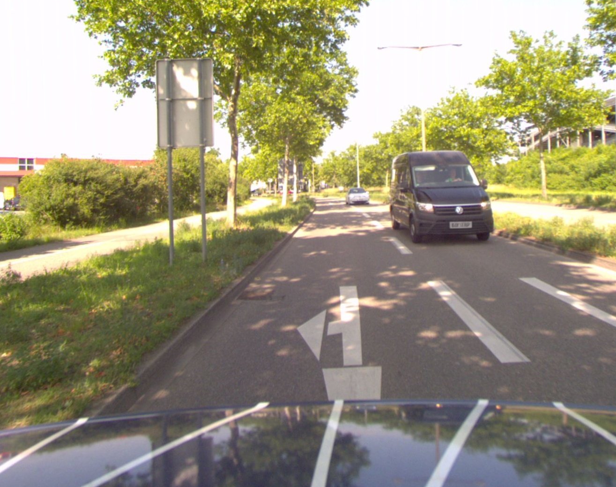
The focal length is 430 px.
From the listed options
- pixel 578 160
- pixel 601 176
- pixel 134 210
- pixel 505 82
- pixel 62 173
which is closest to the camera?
pixel 62 173

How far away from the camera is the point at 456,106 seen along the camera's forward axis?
40.1 metres

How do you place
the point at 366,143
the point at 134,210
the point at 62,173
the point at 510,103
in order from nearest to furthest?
1. the point at 62,173
2. the point at 134,210
3. the point at 510,103
4. the point at 366,143

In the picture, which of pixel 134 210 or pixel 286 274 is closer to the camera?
pixel 286 274

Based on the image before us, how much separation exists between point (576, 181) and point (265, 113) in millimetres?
36482

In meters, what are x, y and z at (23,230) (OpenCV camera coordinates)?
(-9.96, -0.55, 15.95)

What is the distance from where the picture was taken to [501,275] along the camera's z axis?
24.6ft

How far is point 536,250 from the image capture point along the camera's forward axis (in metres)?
9.49

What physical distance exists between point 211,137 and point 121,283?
308 centimetres

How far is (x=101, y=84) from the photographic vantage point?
496 inches

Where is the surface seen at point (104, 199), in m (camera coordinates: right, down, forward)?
(-8.58, -1.96, 18.81)

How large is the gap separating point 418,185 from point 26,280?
10.5 meters

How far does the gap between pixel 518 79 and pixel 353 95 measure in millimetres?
11080

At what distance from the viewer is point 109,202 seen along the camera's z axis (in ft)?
62.2

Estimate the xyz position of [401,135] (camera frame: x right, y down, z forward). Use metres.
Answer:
(12.99, -14.80, 56.31)

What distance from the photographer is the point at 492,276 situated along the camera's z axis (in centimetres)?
753

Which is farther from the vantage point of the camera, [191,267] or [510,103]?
[510,103]

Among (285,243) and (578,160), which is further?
(578,160)

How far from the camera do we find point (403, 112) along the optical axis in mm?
59131

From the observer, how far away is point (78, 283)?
824 centimetres

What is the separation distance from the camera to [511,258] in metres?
9.13

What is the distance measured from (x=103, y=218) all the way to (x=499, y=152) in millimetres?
36851

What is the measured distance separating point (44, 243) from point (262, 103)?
17.2 meters
